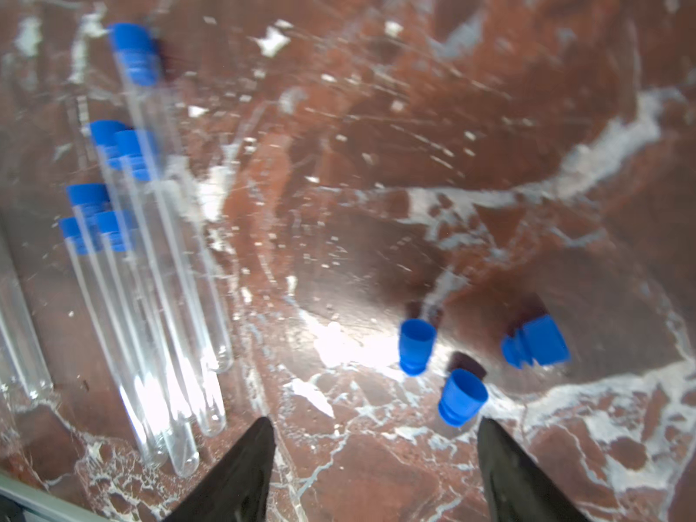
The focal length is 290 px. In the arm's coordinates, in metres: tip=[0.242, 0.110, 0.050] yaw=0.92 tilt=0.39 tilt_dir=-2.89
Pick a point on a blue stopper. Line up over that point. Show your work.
Blue stopper: at (465, 392)
Going straight down, the gripper lands at: (398, 370)
Error right in the picture ≈ 0.028 m
Error up in the picture ≈ -0.004 m
Picture right, in the arm's axes = (cos(yaw), sin(yaw)) = (cos(0.92), sin(0.92)) = (0.606, 0.796)
Picture up, in the arm's axes = (-sin(yaw), cos(yaw)) = (-0.796, 0.606)
Move = error right × picture right + error up × picture up = 0.028 × (0.606, 0.796) + (-0.004) × (-0.796, 0.606) = (0.020, 0.020) m
New position = tip + move = (0.242, 0.110) + (0.020, 0.020) = (0.262, 0.130) m
Length of the move = √(0.020² + 0.020²) = 0.028 m
Lined up to begin with (within 0.02 m)? 0.028 ≥ 0.02, so no
